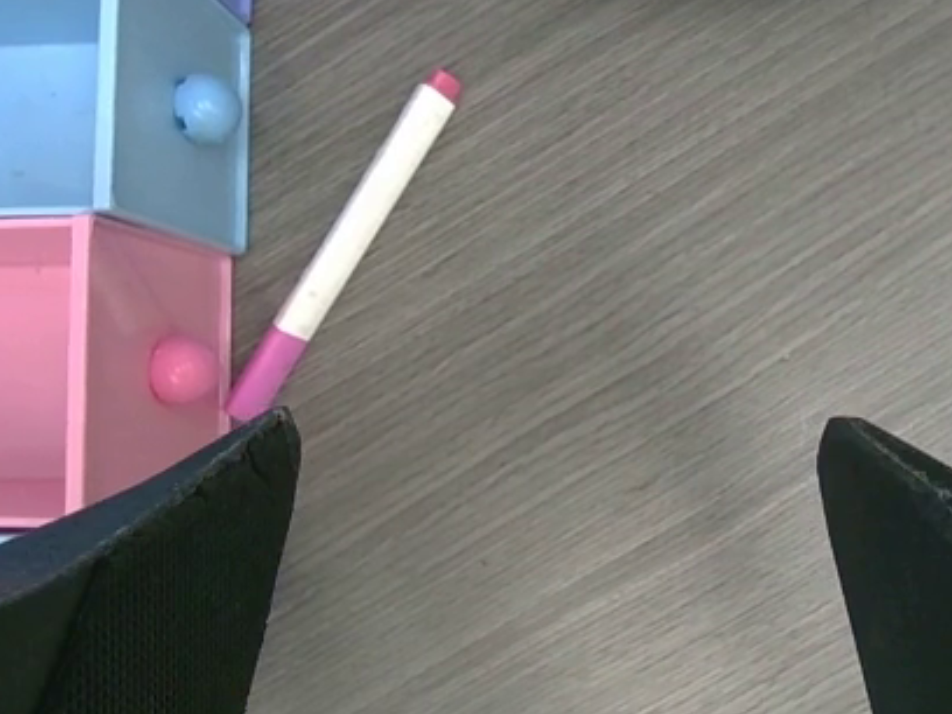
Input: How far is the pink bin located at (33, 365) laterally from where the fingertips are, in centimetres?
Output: 17.0 to the left
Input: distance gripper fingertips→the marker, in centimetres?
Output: 15.6
